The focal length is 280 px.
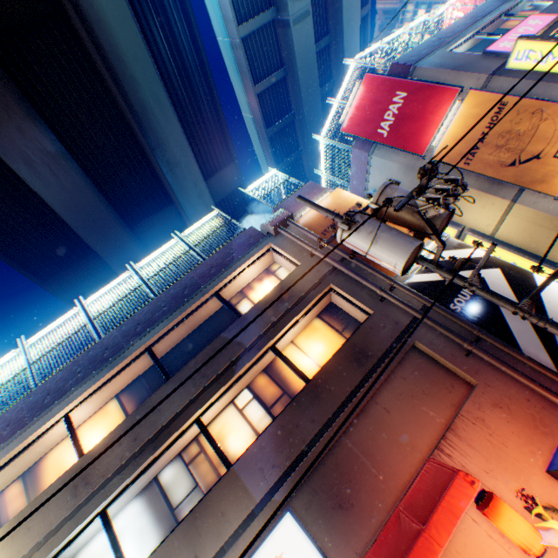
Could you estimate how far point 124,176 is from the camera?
762 inches

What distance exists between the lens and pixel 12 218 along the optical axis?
16500 mm

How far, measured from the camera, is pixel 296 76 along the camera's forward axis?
2173 cm

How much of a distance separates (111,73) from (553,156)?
20060 millimetres

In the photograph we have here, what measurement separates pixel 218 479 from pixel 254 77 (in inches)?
967

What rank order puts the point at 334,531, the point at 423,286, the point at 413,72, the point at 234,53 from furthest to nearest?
the point at 234,53 → the point at 413,72 → the point at 423,286 → the point at 334,531

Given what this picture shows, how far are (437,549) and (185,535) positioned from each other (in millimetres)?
4947

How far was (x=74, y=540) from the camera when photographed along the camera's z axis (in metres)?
6.45

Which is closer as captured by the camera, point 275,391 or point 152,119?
point 275,391

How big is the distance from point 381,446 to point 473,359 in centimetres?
325

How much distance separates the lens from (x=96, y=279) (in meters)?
21.5

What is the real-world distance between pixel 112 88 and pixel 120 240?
918 centimetres

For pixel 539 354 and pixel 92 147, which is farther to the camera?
pixel 92 147

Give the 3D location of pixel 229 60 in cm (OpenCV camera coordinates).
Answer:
(-365, -1617, 2066)

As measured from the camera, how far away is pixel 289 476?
20.8ft

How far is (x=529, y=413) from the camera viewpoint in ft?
20.7

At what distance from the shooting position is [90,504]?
6.62 meters

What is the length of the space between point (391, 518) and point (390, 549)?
1.62ft

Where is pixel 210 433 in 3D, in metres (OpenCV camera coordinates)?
(-1.79, 4.04, 7.29)

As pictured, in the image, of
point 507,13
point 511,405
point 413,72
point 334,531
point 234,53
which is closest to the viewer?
point 334,531

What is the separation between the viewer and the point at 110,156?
18156mm

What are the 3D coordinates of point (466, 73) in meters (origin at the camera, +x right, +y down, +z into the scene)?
(7.25, -7.92, 10.77)

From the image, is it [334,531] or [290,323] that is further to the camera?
[290,323]
